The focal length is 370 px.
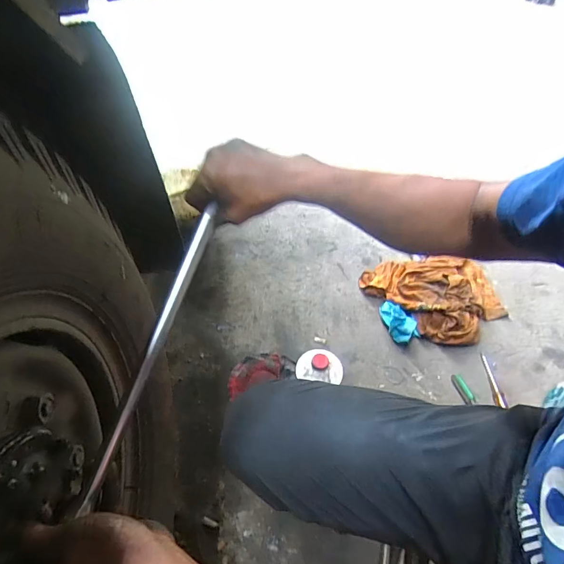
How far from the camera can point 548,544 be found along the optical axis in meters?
0.28

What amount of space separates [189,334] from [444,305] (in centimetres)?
62.6

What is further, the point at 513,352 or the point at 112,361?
the point at 513,352

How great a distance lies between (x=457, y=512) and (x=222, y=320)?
2.253 feet

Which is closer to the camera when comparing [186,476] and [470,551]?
[470,551]

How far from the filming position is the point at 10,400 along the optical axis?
0.38 meters

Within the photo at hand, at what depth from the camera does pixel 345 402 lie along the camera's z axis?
0.43 meters

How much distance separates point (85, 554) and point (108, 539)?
1.8 cm

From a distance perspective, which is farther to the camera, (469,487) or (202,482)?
(202,482)

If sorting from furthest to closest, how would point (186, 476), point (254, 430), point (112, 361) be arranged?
point (186, 476)
point (112, 361)
point (254, 430)

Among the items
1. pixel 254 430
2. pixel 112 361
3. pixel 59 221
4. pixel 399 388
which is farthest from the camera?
pixel 399 388

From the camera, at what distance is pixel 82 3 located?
112.4cm

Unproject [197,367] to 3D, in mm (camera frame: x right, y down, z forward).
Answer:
(-204, 206, 879)

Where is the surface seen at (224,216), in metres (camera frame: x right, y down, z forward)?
(-0.064, -0.072, 0.409)

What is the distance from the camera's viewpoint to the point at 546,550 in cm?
28.4

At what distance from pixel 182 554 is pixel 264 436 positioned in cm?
14.2

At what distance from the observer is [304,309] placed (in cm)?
98.3

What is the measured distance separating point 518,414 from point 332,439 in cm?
22.6

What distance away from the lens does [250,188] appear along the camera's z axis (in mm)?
388

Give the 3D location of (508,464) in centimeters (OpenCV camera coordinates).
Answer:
(23.5, 18.9, 39.1)

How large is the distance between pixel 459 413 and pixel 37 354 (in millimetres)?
489

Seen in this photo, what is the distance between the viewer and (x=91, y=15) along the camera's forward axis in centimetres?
118.3

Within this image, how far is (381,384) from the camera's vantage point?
0.85 m
